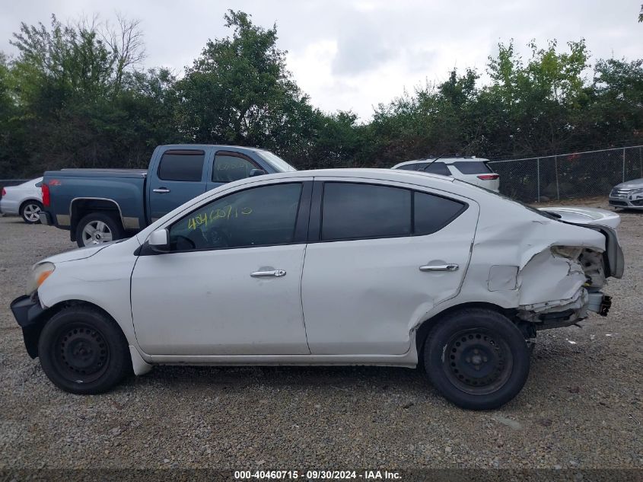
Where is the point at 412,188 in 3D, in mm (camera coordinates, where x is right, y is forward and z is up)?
(656, 4051, 381)

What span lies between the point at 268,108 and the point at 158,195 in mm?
12041

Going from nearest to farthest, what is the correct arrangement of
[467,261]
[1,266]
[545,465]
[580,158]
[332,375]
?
[545,465], [467,261], [332,375], [1,266], [580,158]

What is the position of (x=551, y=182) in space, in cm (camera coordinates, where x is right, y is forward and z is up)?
(781, 1900, 199)

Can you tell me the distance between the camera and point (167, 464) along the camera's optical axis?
10.8 ft

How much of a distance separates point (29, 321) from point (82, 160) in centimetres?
2008

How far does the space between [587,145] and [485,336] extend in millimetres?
19288

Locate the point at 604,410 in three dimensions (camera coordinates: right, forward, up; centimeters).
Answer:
(193, 381, -116)

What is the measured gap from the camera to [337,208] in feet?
13.5

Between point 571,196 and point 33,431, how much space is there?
18.8 meters

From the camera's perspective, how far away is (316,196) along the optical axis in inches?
164

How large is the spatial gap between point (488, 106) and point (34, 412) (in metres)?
20.1

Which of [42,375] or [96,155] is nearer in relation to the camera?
[42,375]

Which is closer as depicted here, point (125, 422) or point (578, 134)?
point (125, 422)

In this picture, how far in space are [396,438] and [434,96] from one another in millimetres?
21451

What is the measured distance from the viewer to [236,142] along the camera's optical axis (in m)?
20.8

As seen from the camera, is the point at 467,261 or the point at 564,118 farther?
the point at 564,118

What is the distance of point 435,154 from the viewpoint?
20.7 meters

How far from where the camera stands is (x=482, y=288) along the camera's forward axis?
375 cm

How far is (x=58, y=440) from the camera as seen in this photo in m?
3.59

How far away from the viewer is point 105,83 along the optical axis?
93.9 ft

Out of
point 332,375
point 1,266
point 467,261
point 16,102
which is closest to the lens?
point 467,261

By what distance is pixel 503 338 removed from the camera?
375 centimetres
